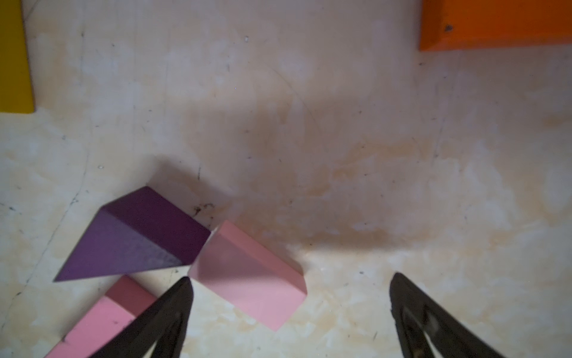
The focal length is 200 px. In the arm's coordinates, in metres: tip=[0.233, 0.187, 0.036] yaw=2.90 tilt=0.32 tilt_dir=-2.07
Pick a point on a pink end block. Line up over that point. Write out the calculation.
Pink end block: at (235, 266)
Spot straight below the gripper: (284, 271)
Gap right in the image ~ -0.025 m
Gap up in the image ~ 0.007 m
Image right, in the arm's axes = (cos(yaw), sin(yaw)) = (cos(2.90), sin(2.90)) = (-0.971, 0.239)
Image up, in the arm's axes = (-sin(yaw), cos(yaw)) = (-0.239, -0.971)
Move = gap right * image right + gap up * image up = -0.025 * (-0.971, 0.239) + 0.007 * (-0.239, -0.971) = (0.023, -0.013) m
Target = tip + move = (0.233, 0.187) + (0.023, -0.013) = (0.256, 0.174) m
Length of the move = sqrt(0.023**2 + (-0.013)**2) = 0.026 m
Lined up before the move (within 0.02 m)? 0.026 >= 0.02, so no
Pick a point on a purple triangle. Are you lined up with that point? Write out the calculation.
Purple triangle: at (140, 235)
Spot straight below the gripper: (284, 271)
Gap right in the image ~ -0.063 m
Gap up in the image ~ 0.029 m
Image right, in the arm's axes = (cos(yaw), sin(yaw)) = (cos(2.90), sin(2.90)) = (-0.971, 0.239)
Image up, in the arm's axes = (-sin(yaw), cos(yaw)) = (-0.239, -0.971)
Move = gap right * image right + gap up * image up = -0.063 * (-0.971, 0.239) + 0.029 * (-0.239, -0.971) = (0.054, -0.043) m
Target = tip + move = (0.233, 0.187) + (0.054, -0.043) = (0.287, 0.144) m
Length of the move = sqrt(0.054**2 + (-0.043)**2) = 0.069 m
Lined up (within 0.02 m)? 0.069 >= 0.02, so no
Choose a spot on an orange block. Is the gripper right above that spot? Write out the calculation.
Orange block: at (459, 24)
Spot straight below the gripper: (284, 271)
Gap right in the image ~ 0.082 m
Gap up in the image ~ 0.117 m
Image right, in the arm's axes = (cos(yaw), sin(yaw)) = (cos(2.90), sin(2.90)) = (-0.971, 0.239)
Image up, in the arm's axes = (-sin(yaw), cos(yaw)) = (-0.239, -0.971)
Move = gap right * image right + gap up * image up = 0.082 * (-0.971, 0.239) + 0.117 * (-0.239, -0.971) = (-0.108, -0.094) m
Target = tip + move = (0.233, 0.187) + (-0.108, -0.094) = (0.125, 0.093) m
Length of the move = sqrt((-0.108)**2 + (-0.094)**2) = 0.143 m
Lined up (within 0.02 m)? 0.143 >= 0.02, so no
